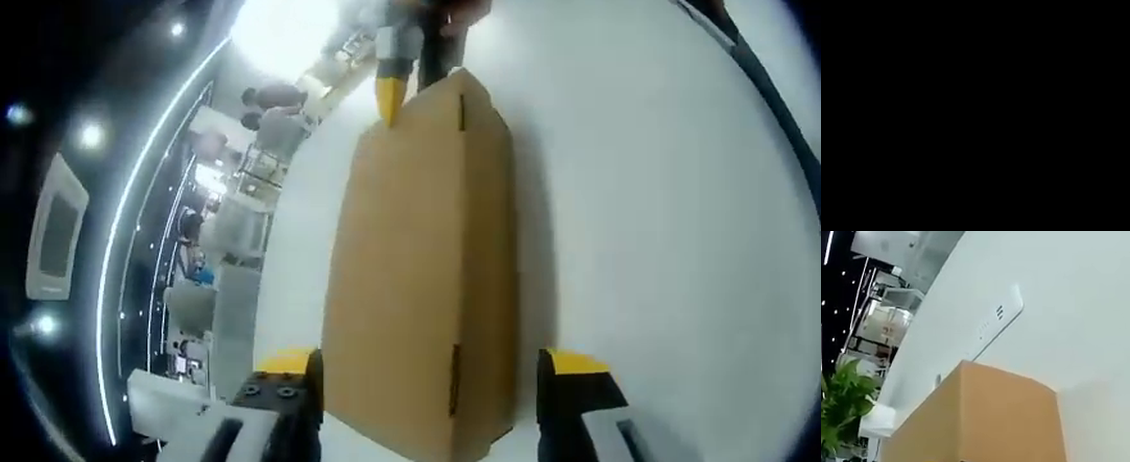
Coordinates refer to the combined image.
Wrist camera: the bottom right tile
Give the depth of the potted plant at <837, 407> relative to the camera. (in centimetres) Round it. 62 cm
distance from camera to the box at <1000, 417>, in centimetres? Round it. 12 cm
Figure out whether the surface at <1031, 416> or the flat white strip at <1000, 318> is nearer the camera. The surface at <1031, 416>
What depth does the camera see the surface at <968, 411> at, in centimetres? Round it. 12 cm
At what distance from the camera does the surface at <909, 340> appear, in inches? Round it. 37 in
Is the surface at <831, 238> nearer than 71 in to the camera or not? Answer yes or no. No
